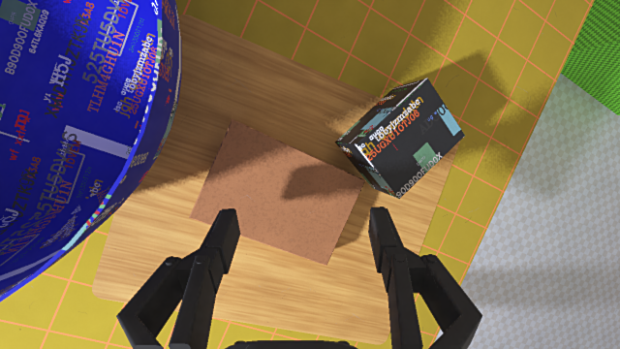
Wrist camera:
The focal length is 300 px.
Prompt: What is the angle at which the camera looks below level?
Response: ~74 deg

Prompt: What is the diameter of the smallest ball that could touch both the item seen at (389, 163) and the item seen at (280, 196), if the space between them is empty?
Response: ~0.005 m

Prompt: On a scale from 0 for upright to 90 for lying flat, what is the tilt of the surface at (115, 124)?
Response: ~90 deg

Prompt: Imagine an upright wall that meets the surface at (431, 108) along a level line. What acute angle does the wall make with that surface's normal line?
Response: ~0 deg

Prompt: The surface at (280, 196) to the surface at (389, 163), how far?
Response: ~0.084 m

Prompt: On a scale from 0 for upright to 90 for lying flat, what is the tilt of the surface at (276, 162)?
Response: ~90 deg

